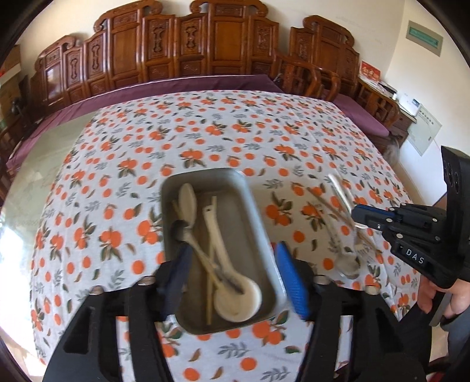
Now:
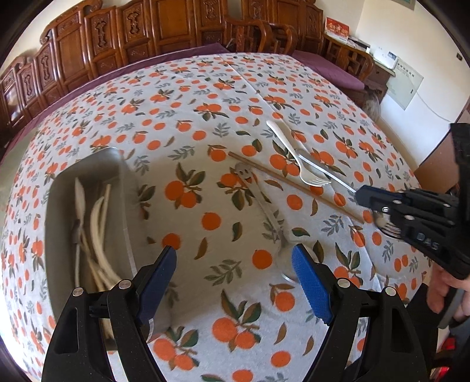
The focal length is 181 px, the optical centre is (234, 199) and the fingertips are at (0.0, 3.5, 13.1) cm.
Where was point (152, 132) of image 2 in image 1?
[243, 159]
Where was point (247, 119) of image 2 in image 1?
[313, 165]
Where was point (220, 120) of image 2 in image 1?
[296, 162]
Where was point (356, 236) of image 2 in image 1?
[378, 256]
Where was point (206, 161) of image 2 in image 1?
[291, 193]
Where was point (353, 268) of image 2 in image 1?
[376, 277]
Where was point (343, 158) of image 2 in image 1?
[373, 203]
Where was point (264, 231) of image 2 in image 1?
[329, 247]
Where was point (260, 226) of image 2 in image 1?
[326, 243]
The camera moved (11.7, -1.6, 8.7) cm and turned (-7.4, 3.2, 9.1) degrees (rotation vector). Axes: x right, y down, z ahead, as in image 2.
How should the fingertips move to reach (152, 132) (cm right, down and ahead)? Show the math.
In image 1: (243, 159)
Lens distortion: too large to triangulate
Depth ≈ 25.7 cm
Right of the camera ≈ -13.4 cm
Down from the camera ≈ -11.0 cm
From the fingertips = (right, down, depth) − fingertips = (-13.4, -11.0, 25.7) − (0.0, 3.5, 13.1) = (-13.4, -14.5, 12.6) cm
Between the fingers? no
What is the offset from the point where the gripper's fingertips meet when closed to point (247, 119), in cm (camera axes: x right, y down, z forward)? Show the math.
In image 1: (313, 165)
Lens distortion: too large to triangulate
Depth ≈ 28.0 cm
Right of the camera ≈ 2.1 cm
Down from the camera ≈ -13.5 cm
From the fingertips = (right, down, depth) − fingertips = (2.1, -13.5, 28.0) − (0.0, 3.5, 13.1) = (2.1, -17.0, 14.9) cm
Between the fingers? no
